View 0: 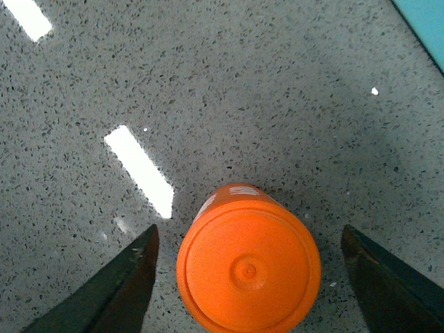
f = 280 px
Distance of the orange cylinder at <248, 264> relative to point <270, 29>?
5.4 inches.
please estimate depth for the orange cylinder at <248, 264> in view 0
3.3 inches.
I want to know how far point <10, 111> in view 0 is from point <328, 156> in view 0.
7.5 inches.
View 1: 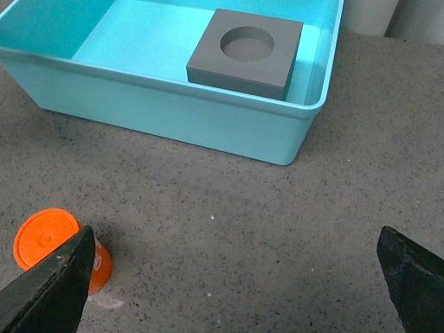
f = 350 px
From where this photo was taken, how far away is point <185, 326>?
10.7 inches.
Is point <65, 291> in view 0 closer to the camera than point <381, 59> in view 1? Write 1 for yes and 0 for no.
1
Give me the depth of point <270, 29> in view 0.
6.4 inches.
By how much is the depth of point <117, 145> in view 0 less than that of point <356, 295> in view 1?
4.7 inches.
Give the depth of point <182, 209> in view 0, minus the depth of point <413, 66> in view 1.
-9.9 inches.
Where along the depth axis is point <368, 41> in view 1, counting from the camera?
17.3 inches.
